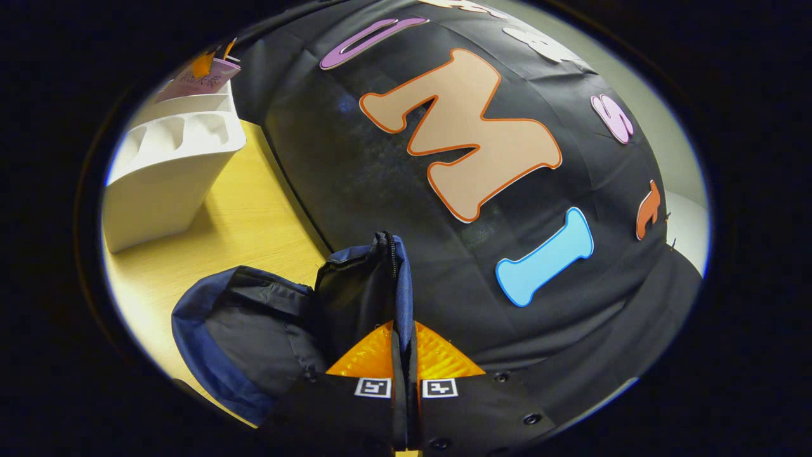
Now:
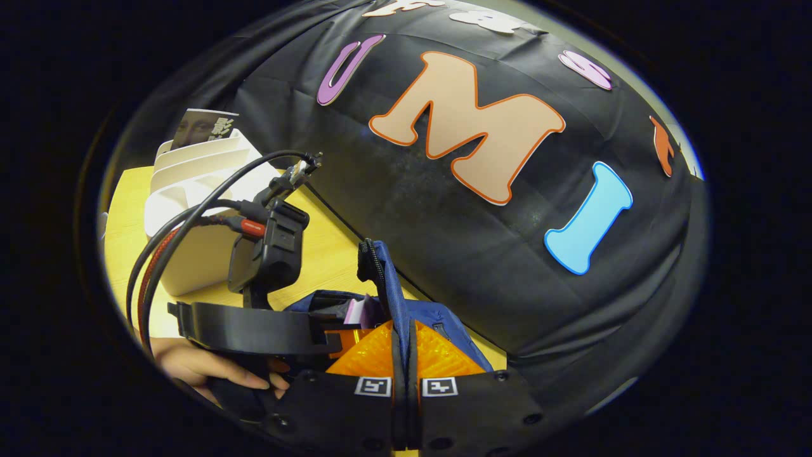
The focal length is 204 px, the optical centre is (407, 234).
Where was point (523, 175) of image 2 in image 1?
[497, 199]
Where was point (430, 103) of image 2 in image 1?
[434, 97]
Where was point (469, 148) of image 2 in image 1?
[454, 155]
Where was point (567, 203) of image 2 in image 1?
[530, 238]
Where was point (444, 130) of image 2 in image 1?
[436, 129]
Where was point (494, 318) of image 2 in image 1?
hidden
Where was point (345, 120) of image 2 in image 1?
[337, 89]
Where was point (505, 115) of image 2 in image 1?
[506, 134]
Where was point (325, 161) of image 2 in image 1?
[299, 127]
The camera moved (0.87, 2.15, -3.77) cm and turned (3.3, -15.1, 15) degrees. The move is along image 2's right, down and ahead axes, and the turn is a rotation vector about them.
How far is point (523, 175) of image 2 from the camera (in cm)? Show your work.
Same point in image 1: (497, 199)
Lens distortion: too large to triangulate
Depth ≈ 37.2 cm
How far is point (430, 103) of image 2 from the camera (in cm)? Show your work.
Same point in image 1: (434, 97)
Lens distortion: too large to triangulate
Depth ≈ 35.6 cm
